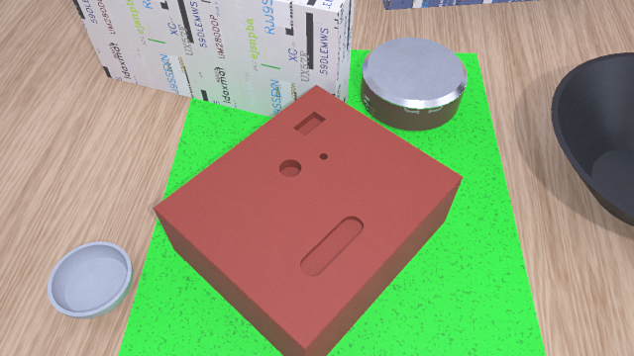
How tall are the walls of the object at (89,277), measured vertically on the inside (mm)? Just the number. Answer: 12
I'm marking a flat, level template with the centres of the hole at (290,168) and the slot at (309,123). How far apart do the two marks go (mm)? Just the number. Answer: 40
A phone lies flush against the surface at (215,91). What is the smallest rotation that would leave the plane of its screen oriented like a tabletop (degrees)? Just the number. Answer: 90
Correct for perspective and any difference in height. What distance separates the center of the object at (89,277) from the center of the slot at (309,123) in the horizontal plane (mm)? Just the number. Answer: 167
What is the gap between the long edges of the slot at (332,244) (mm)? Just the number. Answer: 14
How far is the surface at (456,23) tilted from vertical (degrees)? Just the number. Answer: 90
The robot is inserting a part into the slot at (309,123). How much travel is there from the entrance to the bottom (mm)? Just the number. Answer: 6
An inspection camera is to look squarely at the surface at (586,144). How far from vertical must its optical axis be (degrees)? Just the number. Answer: 50
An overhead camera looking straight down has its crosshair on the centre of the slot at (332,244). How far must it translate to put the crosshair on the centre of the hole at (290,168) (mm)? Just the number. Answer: 61
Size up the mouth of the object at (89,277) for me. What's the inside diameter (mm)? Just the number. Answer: 46
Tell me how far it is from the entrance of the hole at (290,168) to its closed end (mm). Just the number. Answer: 8
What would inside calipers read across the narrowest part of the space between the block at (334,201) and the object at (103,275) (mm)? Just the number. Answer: 27
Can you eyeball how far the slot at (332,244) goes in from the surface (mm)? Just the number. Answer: 4
